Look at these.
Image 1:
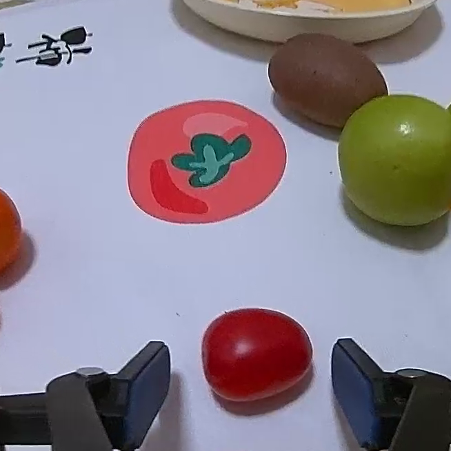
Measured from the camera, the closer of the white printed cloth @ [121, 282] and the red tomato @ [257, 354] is the red tomato.
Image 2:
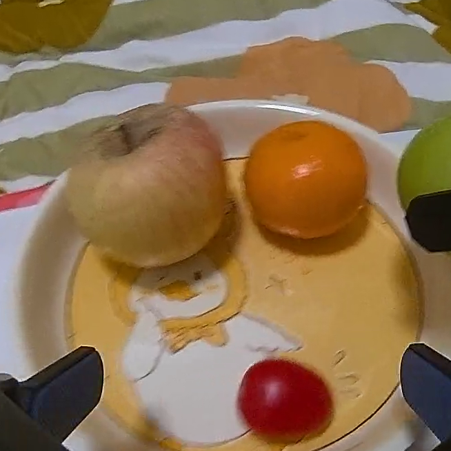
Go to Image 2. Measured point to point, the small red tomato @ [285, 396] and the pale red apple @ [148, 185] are 9.5 cm apart.
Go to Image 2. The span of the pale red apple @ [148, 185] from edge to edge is 7.0 cm.
